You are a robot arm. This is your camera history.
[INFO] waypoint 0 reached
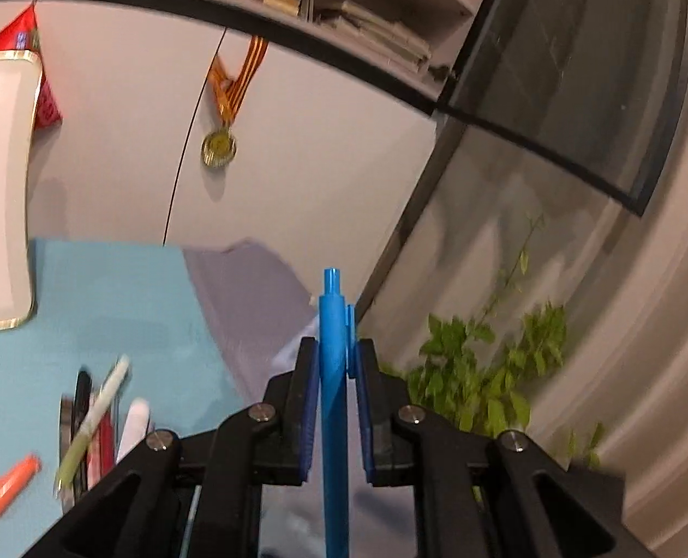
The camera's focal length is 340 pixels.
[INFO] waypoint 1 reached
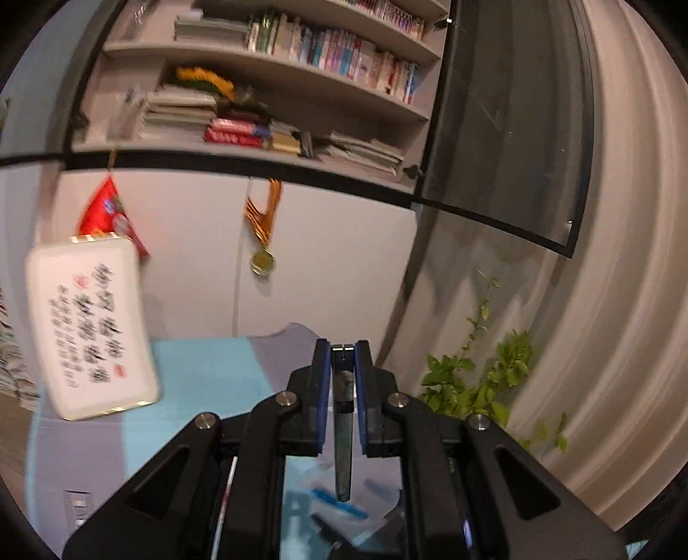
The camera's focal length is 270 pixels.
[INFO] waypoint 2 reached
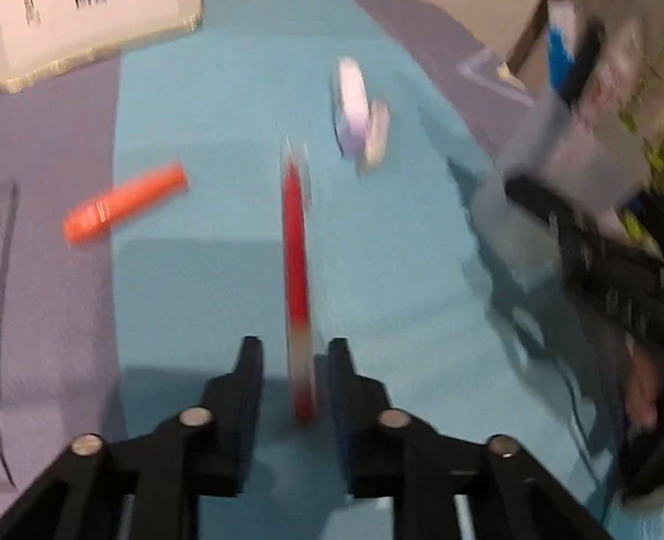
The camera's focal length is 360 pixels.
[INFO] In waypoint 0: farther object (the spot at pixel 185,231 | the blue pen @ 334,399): spot at pixel 185,231
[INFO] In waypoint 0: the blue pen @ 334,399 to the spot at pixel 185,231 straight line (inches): 22.5
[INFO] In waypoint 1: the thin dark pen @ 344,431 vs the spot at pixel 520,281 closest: thin dark pen @ 344,431
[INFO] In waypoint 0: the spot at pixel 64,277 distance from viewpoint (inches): 10.5
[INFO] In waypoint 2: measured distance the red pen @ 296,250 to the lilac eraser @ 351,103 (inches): 3.9
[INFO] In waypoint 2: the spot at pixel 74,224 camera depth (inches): 5.4
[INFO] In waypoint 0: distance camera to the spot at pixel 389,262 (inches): 36.6
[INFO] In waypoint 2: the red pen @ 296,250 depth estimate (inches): 6.6
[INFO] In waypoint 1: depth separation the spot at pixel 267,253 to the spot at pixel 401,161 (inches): 8.3
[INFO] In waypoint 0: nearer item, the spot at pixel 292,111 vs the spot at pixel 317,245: spot at pixel 292,111
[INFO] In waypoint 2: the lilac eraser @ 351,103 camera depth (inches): 7.8
